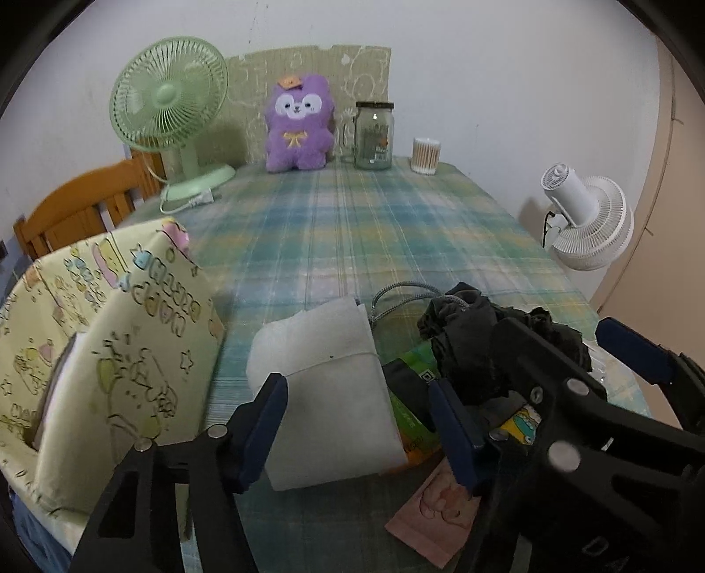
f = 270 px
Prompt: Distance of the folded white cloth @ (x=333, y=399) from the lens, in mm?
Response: 112 mm

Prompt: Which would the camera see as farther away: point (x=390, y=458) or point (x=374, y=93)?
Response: point (x=374, y=93)

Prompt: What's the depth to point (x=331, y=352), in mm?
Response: 125 mm

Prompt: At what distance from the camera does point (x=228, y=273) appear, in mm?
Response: 241 mm

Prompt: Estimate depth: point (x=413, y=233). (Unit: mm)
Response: 298 mm

